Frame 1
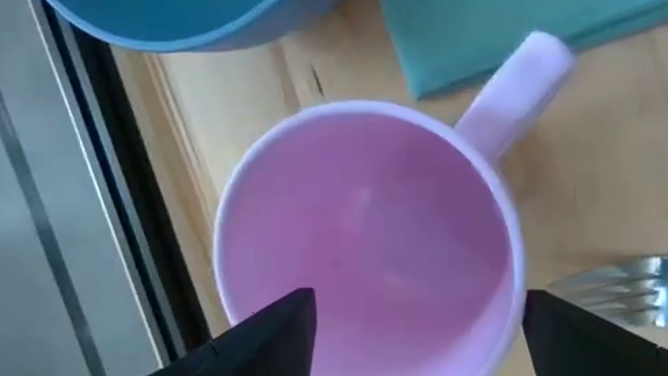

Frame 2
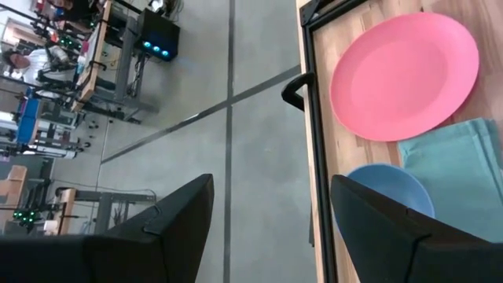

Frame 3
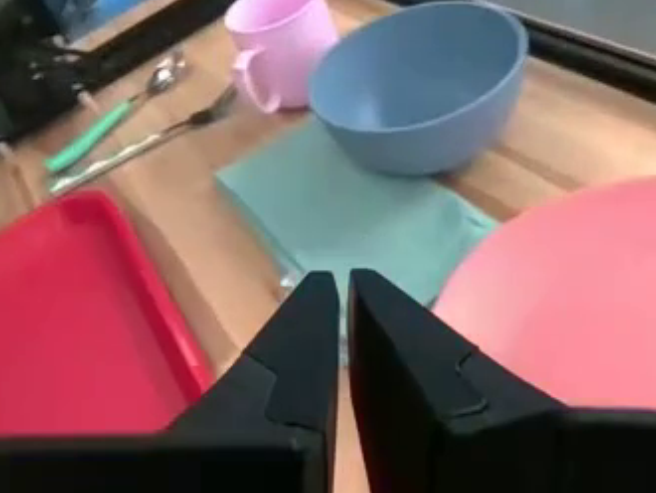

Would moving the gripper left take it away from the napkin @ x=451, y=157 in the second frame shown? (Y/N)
Y.
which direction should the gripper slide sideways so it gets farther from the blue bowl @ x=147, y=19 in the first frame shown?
right
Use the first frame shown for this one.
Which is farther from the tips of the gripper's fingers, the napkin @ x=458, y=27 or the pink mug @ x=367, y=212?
napkin
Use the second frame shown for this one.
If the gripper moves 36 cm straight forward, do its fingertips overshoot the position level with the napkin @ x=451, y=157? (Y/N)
Y.
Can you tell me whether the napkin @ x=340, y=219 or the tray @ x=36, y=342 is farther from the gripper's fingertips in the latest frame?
tray
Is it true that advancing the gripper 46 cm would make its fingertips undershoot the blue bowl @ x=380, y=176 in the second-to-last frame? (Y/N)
N.
